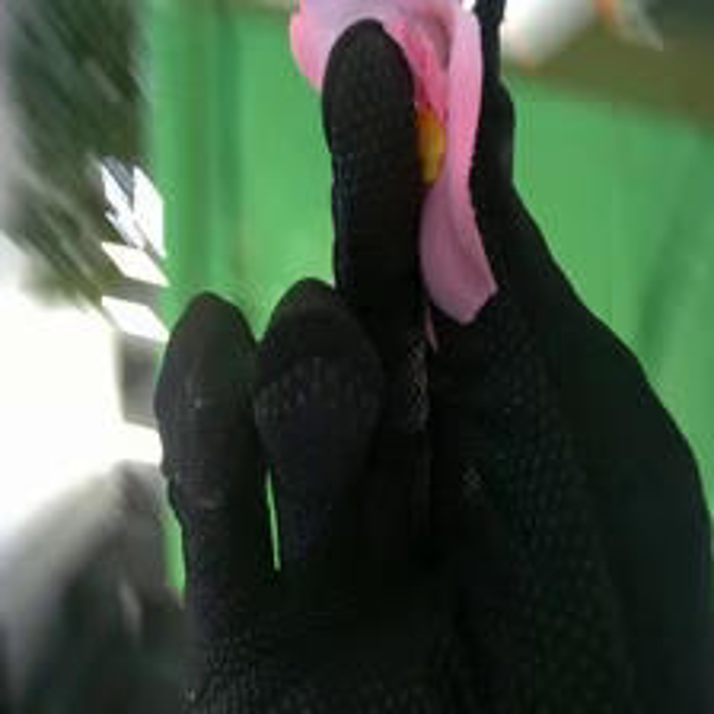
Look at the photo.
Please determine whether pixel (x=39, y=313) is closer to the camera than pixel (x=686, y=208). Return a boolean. false
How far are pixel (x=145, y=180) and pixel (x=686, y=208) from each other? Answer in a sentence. The Euclidean distance from pixel (x=145, y=180) to pixel (x=686, y=208) measures 301 cm.
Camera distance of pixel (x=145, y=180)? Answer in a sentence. Judging by eye, pixel (x=145, y=180) is 261 cm from the camera.
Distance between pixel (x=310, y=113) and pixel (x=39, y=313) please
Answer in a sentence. The actual distance between pixel (x=310, y=113) and pixel (x=39, y=313) is close to 251 cm.
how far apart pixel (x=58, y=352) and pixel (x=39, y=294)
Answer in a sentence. The real-world distance between pixel (x=58, y=352) and pixel (x=39, y=294) is approximately 31 cm.
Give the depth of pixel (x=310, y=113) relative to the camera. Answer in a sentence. From the lens, pixel (x=310, y=113) is about 110 cm away.
